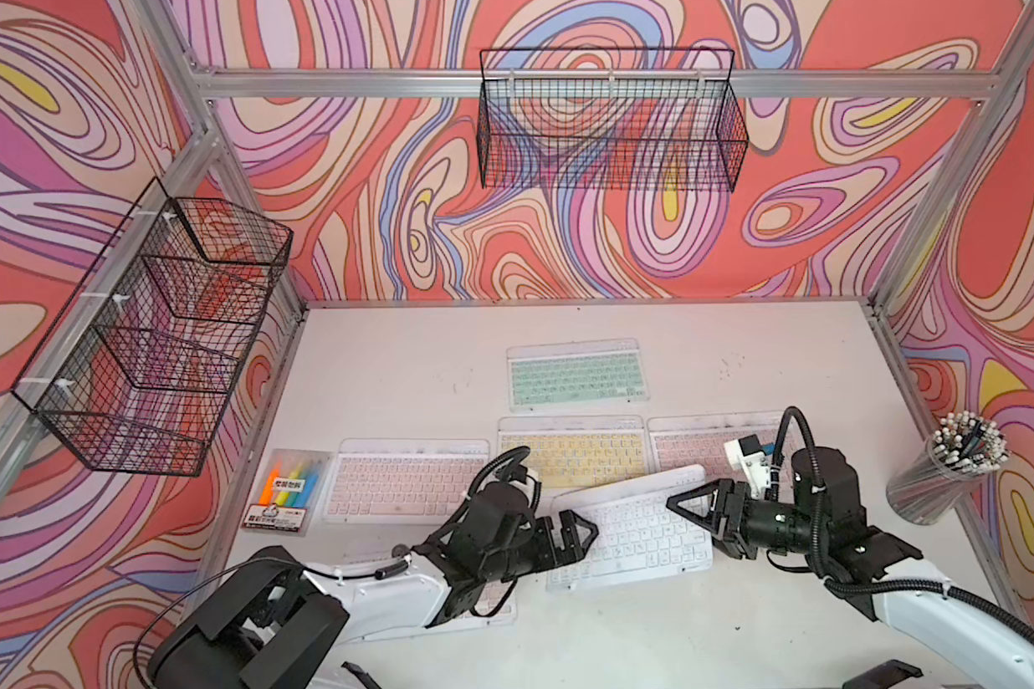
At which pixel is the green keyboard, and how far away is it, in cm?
(555, 374), 111.7 cm
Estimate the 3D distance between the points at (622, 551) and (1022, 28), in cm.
91.1
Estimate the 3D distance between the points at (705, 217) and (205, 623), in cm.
96.8
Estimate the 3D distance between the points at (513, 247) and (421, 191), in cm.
19.8
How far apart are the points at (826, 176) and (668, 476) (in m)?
0.594
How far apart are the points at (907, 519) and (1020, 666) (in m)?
0.492
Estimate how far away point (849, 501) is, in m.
0.653
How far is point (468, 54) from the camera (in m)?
0.896
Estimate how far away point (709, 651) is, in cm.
82.2
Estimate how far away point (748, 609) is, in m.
0.864
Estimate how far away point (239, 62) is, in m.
0.899
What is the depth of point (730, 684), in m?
0.803
